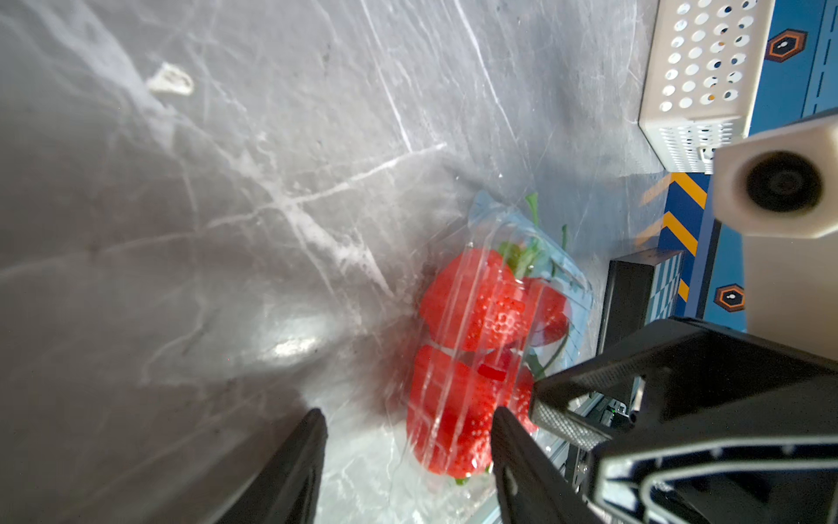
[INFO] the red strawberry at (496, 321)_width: 0.040 metres.
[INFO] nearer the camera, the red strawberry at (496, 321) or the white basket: The red strawberry.
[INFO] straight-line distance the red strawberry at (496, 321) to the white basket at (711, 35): 0.365 metres.
